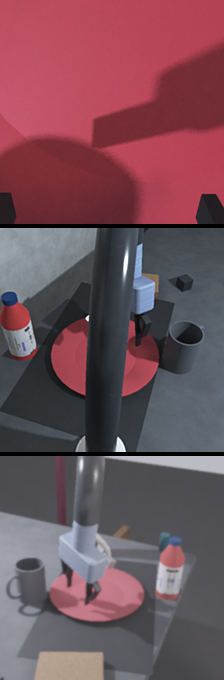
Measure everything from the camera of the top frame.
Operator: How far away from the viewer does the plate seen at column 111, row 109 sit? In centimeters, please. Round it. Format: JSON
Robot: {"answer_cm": 10}
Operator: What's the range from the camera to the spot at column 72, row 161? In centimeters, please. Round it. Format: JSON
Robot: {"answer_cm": 12}
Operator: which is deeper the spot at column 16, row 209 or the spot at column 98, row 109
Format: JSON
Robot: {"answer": "spot at column 16, row 209"}
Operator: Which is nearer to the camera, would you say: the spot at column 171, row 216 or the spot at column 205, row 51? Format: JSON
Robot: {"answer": "spot at column 205, row 51"}
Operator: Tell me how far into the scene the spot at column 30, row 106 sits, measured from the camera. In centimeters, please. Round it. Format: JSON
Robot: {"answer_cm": 11}
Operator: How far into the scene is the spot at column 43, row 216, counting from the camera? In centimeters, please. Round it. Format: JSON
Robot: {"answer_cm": 13}
